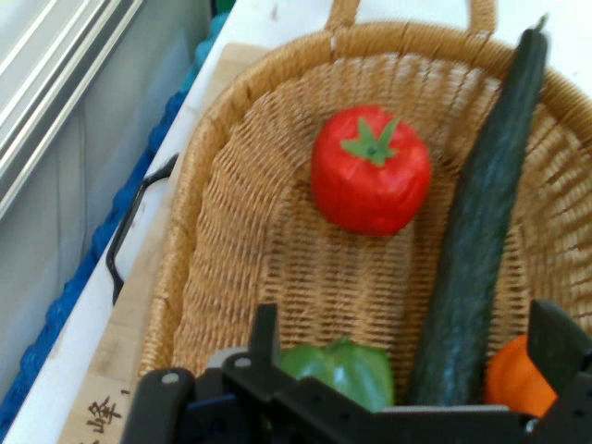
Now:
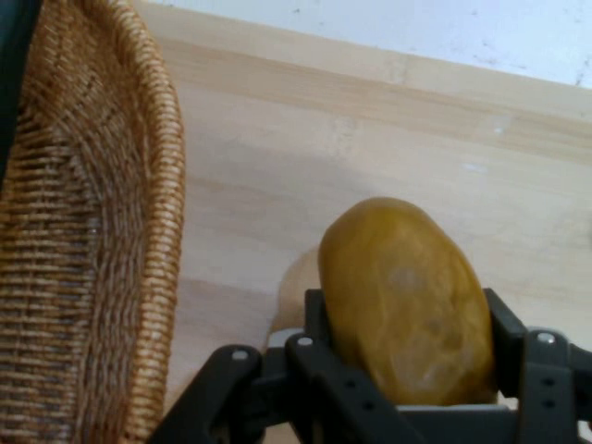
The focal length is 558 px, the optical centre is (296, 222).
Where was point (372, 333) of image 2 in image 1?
out of view
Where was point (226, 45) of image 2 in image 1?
hidden
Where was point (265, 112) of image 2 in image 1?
out of view
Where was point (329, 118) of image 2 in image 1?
out of view
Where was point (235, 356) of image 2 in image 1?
on the gripper
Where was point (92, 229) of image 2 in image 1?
[516, 233]
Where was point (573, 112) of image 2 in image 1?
out of view
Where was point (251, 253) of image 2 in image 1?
out of view
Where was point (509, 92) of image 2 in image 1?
out of view
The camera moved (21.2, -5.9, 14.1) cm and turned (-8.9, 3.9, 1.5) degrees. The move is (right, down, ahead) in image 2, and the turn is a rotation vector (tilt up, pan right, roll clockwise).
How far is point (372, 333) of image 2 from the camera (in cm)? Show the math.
Same point in image 1: out of view, so can't triangulate
Estimated depth: about 14.7 cm
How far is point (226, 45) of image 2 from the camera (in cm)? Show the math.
Same point in image 1: hidden, so can't triangulate
Estimated depth: about 29.7 cm
